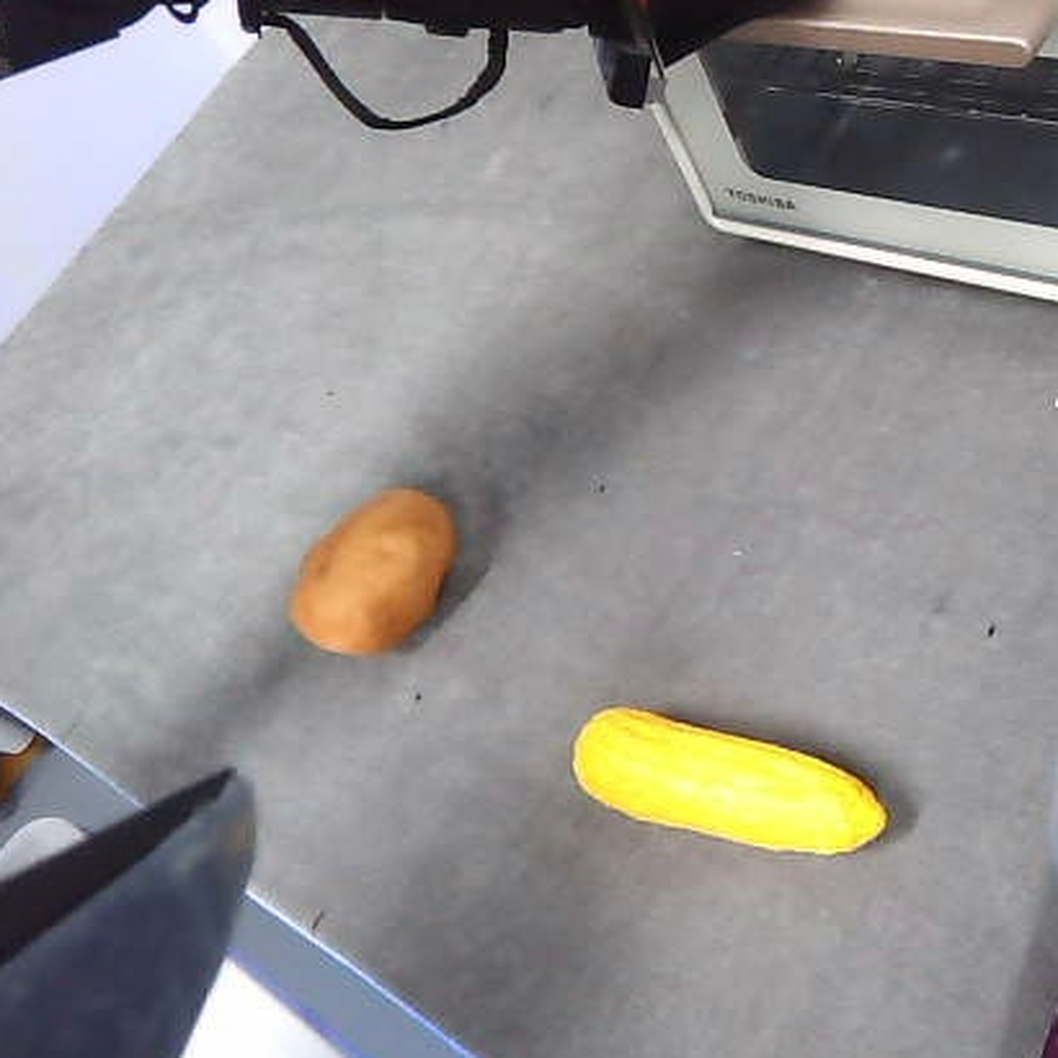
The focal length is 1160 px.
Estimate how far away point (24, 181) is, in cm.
142.2
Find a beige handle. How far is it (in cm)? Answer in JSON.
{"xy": [876, 19], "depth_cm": 40.7}
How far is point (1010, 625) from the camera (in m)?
0.488
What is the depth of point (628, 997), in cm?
47.3
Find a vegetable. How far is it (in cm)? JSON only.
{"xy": [664, 770], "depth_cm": 47.0}
